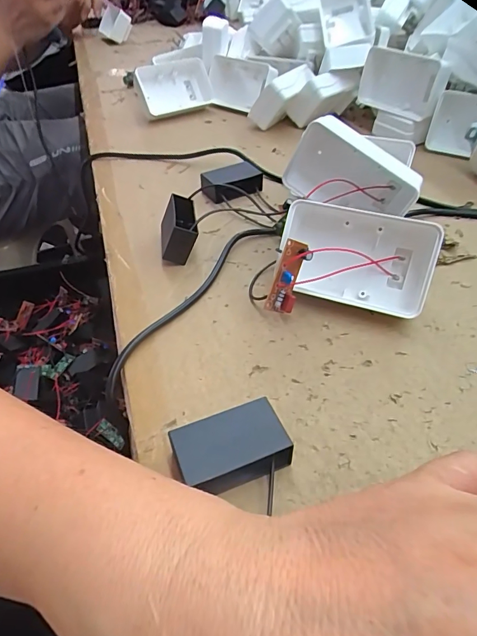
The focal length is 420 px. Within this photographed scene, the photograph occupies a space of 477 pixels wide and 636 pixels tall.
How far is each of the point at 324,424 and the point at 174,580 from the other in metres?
0.12

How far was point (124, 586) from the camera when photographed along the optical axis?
106 mm

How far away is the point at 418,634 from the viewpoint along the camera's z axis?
81 mm

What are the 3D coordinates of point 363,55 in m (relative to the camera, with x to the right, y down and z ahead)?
(0.136, -0.286, 0.456)

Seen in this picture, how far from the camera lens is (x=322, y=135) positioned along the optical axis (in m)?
0.29

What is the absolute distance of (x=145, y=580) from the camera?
0.10 metres

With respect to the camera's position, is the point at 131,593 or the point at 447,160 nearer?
the point at 131,593

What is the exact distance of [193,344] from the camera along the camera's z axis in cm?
25.0

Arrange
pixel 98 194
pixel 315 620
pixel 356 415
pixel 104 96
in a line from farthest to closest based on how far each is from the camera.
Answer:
pixel 104 96 > pixel 98 194 > pixel 356 415 > pixel 315 620

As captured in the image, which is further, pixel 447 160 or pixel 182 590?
pixel 447 160

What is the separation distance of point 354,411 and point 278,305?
0.08 meters

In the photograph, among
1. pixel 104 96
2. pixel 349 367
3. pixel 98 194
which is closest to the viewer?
pixel 349 367

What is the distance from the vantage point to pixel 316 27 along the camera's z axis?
51.2 cm

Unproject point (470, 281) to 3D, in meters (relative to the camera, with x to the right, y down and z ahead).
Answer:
(0.157, -0.025, 0.284)

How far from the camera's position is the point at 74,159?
0.82 m

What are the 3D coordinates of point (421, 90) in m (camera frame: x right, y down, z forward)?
(0.188, -0.234, 0.431)

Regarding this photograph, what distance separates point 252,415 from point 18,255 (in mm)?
1016

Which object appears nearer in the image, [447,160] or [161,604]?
[161,604]

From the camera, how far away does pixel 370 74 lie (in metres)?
0.47

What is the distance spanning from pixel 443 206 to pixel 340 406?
0.743 ft

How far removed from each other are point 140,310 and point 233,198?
5.79 inches

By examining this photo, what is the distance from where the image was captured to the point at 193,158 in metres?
0.43

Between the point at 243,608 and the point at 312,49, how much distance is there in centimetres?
58.3
